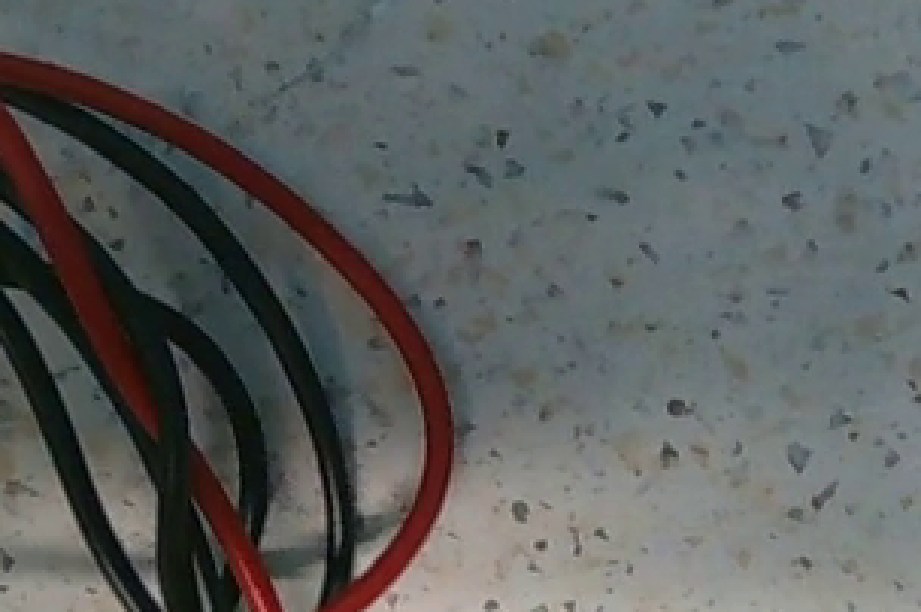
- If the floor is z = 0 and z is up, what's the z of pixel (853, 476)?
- 0.000 m
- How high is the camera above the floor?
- 0.135 m
